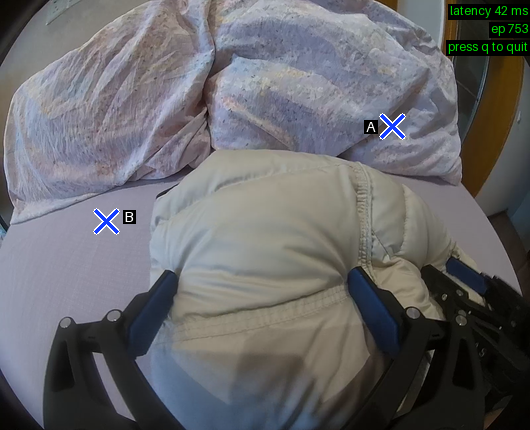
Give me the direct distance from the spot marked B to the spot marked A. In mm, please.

440 millimeters.

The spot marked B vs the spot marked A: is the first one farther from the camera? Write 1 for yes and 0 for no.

0

